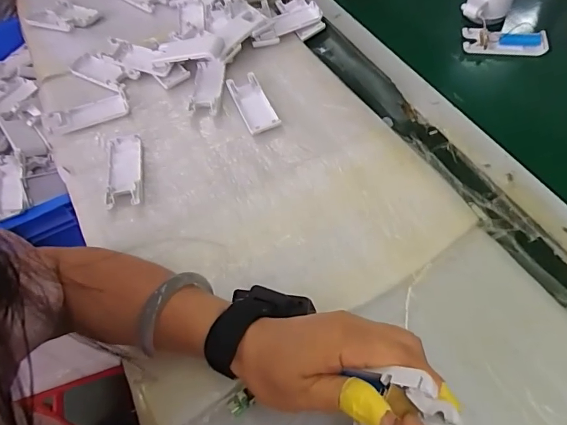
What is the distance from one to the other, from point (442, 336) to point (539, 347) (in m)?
0.078

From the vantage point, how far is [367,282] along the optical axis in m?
0.397

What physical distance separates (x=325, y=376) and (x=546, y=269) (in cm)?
26.5

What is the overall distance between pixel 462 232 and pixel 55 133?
49.2 cm

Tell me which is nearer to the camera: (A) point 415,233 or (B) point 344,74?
(A) point 415,233

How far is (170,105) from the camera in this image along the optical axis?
562 millimetres

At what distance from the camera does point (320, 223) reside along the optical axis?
426 millimetres

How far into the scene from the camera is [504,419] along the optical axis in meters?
0.334

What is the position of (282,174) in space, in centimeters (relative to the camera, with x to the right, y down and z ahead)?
(-0.1, -4.3, 48.0)

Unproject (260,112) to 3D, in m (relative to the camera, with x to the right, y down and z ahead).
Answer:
(-0.028, -0.123, 0.532)

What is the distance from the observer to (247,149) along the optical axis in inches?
20.19

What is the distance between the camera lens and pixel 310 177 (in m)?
0.466

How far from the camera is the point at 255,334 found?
0.952 feet

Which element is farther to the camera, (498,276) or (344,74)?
(344,74)

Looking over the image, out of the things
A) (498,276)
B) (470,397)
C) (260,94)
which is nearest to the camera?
(470,397)

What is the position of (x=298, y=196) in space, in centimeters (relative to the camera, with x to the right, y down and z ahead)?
(1.6, -1.7, 45.3)

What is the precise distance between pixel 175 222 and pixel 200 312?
0.155 metres

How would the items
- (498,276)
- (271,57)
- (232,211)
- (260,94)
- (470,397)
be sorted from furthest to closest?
(271,57)
(260,94)
(232,211)
(498,276)
(470,397)

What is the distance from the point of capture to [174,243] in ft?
1.417

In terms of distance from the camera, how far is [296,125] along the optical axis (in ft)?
1.723

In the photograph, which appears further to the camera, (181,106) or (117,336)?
(181,106)

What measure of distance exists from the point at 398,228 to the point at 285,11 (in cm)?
40.1

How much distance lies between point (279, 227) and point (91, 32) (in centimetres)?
47.2
